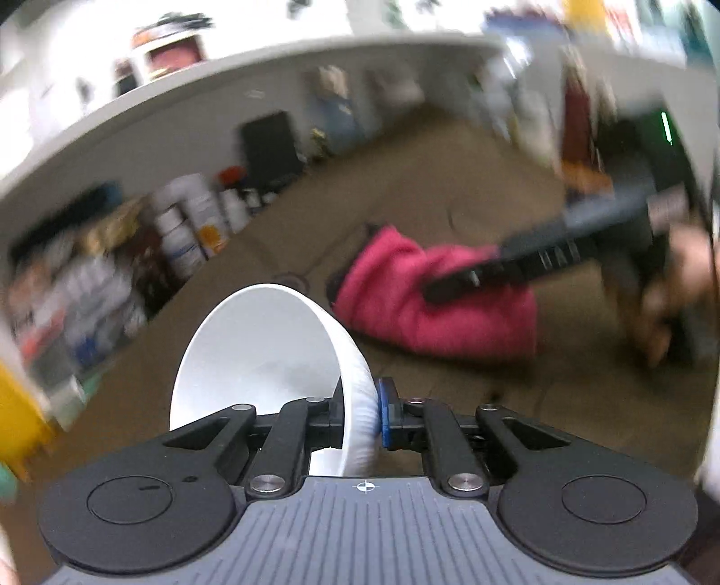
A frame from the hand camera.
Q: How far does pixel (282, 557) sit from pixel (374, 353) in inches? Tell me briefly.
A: The vector from pixel (374, 353) to pixel (282, 557) has a length of 7.9 inches.
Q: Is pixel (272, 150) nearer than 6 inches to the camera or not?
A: No.
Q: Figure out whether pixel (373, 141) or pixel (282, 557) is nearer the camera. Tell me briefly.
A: Of pixel (282, 557) and pixel (373, 141), the lower depth value goes to pixel (282, 557).
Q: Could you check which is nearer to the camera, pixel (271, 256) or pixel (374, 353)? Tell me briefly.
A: Between pixel (271, 256) and pixel (374, 353), the one more in the foreground is pixel (374, 353).
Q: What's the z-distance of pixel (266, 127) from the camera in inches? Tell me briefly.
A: The depth of pixel (266, 127) is 12.6 inches.
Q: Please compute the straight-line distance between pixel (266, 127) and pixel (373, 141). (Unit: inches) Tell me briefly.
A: Taking depth into account, pixel (266, 127) and pixel (373, 141) are 6.4 inches apart.
